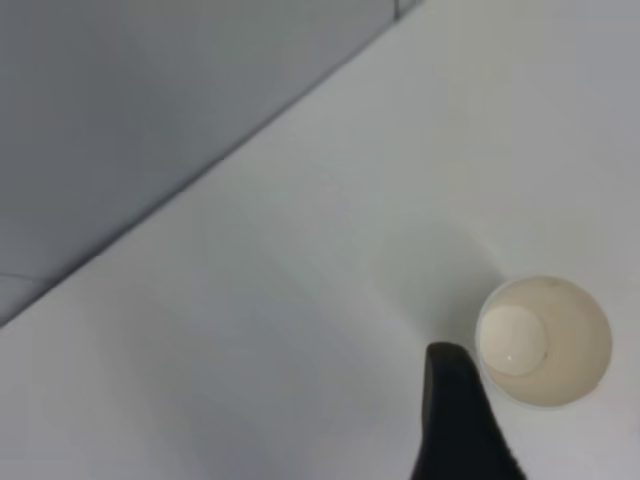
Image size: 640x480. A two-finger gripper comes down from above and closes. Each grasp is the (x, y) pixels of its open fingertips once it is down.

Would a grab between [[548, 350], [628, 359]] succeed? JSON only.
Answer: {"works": true}

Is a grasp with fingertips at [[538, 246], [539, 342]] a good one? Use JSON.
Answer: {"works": true}

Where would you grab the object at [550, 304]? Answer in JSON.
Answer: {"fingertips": [[541, 344], [573, 424]]}

